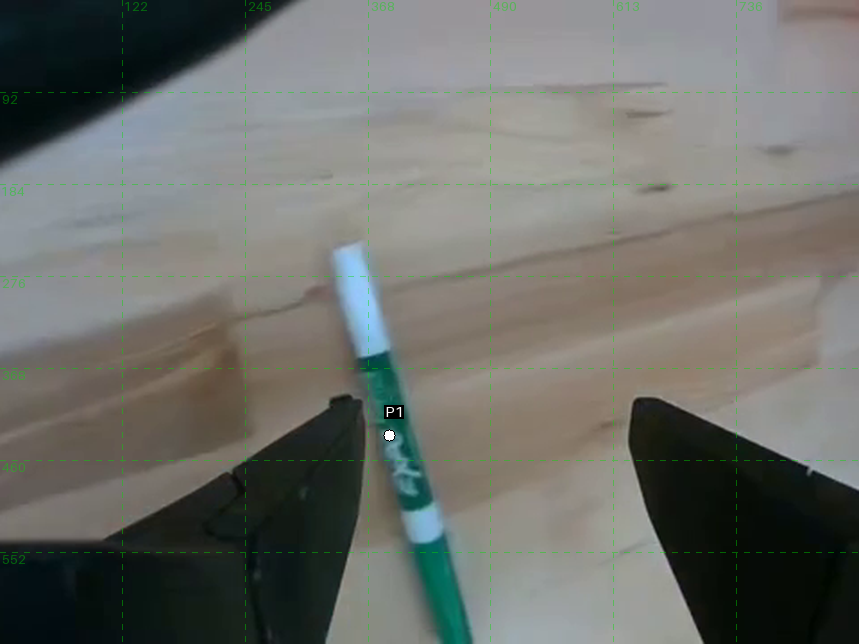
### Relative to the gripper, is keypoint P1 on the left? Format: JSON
{"answer": true}

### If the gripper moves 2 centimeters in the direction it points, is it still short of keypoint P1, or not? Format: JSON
{"answer": true}

